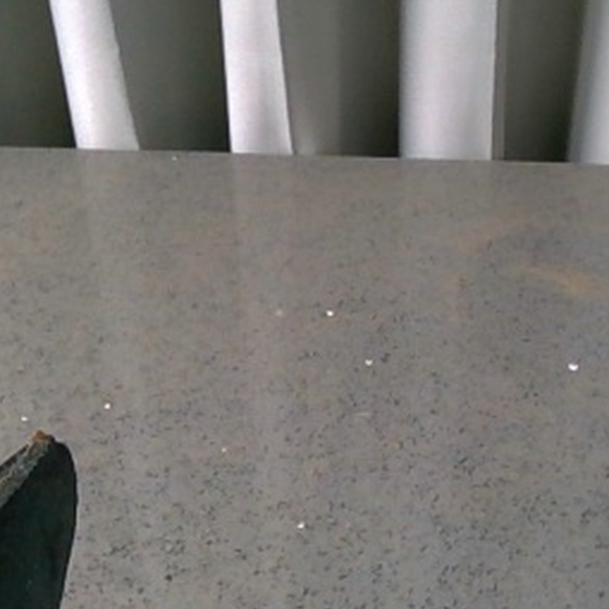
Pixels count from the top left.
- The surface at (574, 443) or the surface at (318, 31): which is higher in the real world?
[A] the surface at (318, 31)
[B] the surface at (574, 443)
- [A]
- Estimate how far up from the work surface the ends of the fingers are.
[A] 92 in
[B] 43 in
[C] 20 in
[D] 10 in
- [D]
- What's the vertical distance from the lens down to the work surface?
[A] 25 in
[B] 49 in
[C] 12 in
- [C]
